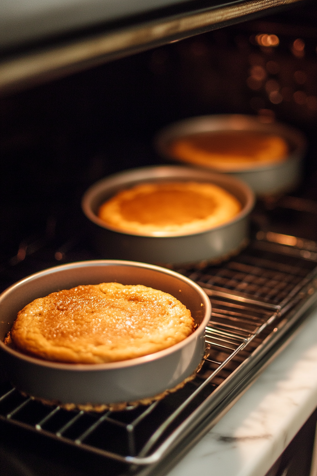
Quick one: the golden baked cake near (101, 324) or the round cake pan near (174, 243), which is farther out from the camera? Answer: round cake pan
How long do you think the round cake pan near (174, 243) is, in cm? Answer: 18.6
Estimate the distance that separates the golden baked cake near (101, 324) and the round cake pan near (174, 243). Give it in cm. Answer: 17.6
